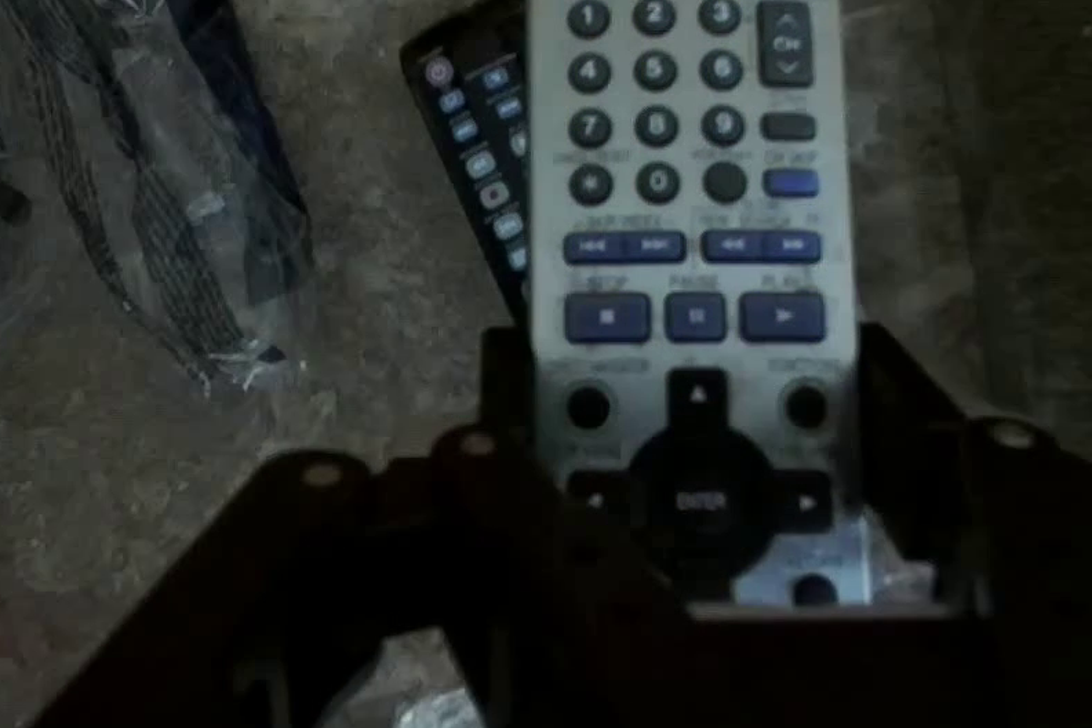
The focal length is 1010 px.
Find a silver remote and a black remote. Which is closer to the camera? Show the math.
Silver remote: pixel (691, 247), depth ≈ 15.8 cm
Black remote: pixel (463, 54), depth ≈ 28.8 cm
Compare the depths: 15.8 < 28.8
Closer to the camera: silver remote
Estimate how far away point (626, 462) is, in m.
0.15
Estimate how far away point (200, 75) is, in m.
0.30
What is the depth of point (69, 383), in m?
0.33
